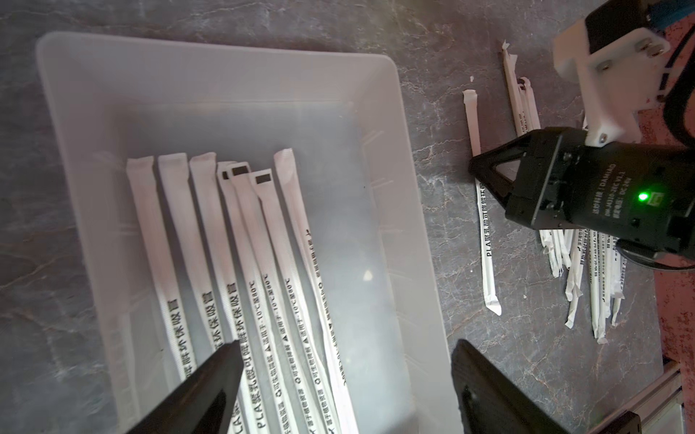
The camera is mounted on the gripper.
<question>fingertips to the storage box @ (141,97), forward component along the gripper's pointing direction only? Measure in cm. A rough figure will do. Tell me briefly.</question>
<answer>It's 10 centimeters.</answer>
<question>In the left-right direction, how far is the storage box from the fingers? Measure in cm. A rough figure will do. Tell me briefly.</question>
<answer>About 13 centimeters to the left, I think.</answer>
<question>Where is the storage box vertically relative to where my hand is pointing, in the wrist camera image? Measure in cm. A rough figure will do. Tell me briefly.</question>
<answer>8 centimeters up.</answer>
